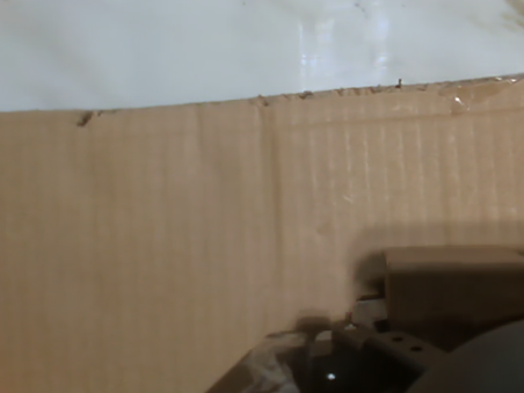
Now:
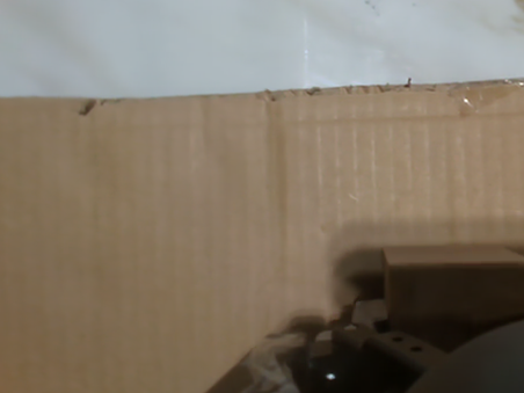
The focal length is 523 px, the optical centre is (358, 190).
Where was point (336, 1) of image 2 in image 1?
[326, 5]
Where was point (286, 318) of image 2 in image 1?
[287, 318]
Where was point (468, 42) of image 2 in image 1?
[459, 40]
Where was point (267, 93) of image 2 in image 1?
[260, 98]
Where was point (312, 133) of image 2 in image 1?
[305, 137]
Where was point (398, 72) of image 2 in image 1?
[390, 73]
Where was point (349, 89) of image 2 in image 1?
[341, 92]
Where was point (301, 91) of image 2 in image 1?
[294, 95]
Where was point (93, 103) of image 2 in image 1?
[90, 115]
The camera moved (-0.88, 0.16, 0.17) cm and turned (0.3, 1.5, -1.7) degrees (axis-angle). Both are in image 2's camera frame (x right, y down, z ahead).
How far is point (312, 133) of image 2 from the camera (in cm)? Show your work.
Match in image 1: (305, 137)
Lens distortion: small
Corrected for the turn = (305, 137) rotated by (-0.3, -1.5, 1.7) degrees = (293, 138)
Shift in x = 293 - 312 = -19 px
Pixels from centre = 293 - 358 = -65 px
Depth = (focal length * move right - pixels from centre * move ahead) / shift = (523 * (-0.88) - (-65) * 0.17) / (-19) = (-460.24 - (-11.05)) / (-19) = -449.19 / (-19) = 23.6 cm
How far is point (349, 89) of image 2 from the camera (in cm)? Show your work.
Match in image 1: (341, 92)
Lens distortion: small
Corrected for the turn = (341, 92) rotated by (-0.3, -1.5, 1.7) degrees = (330, 94)
Shift in x = 330 - 349 = -19 px
Pixels from centre = 330 - 358 = -28 px
Depth = (focal length * move right - pixels from centre * move ahead) / shift = (523 * (-0.88) - (-28) * 0.17) / (-19) = (-460.24 - (-4.76)) / (-19) = -455.48 / (-19) = 24.0 cm
